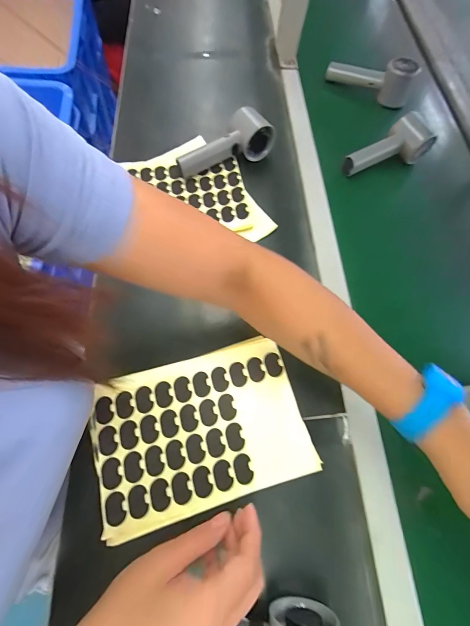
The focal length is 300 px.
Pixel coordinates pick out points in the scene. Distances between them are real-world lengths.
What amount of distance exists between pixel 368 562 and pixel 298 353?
21.9cm

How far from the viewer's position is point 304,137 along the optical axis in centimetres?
51.8

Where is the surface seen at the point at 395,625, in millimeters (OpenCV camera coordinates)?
(144, 282, 267)

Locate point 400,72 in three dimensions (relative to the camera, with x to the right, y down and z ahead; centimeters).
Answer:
(30.2, -44.0, 55.1)

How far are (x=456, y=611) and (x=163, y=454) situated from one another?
1.260ft

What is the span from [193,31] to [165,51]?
3.12 inches

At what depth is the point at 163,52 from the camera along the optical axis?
0.65 metres

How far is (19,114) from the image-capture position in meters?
0.14

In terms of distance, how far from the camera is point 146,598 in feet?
0.62

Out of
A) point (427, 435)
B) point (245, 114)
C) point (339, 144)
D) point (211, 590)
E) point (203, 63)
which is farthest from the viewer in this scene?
point (339, 144)

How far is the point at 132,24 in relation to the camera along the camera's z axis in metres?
0.65

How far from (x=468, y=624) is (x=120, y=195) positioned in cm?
55.5

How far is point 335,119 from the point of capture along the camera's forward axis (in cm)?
66.2

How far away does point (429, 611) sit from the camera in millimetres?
354

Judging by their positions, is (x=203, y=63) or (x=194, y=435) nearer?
(x=194, y=435)

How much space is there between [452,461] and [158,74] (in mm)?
816

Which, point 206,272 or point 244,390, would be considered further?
point 244,390

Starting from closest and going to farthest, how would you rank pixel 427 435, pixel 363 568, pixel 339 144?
pixel 427 435
pixel 363 568
pixel 339 144

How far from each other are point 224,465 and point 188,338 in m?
0.18

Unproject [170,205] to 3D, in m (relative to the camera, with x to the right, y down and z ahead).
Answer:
(-0.047, -0.077, 0.217)

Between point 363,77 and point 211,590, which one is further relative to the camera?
point 363,77

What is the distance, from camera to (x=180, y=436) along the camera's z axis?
0.33m

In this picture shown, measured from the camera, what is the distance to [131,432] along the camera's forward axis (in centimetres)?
32.7
